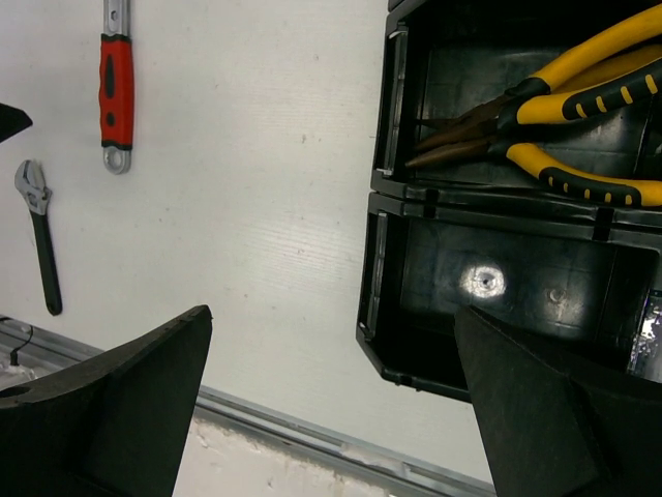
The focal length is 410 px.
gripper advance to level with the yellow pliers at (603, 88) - 9.9 cm
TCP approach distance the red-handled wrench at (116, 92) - 29.9 cm
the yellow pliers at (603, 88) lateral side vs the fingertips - Right
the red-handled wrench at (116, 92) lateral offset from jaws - 21.1 cm to the left
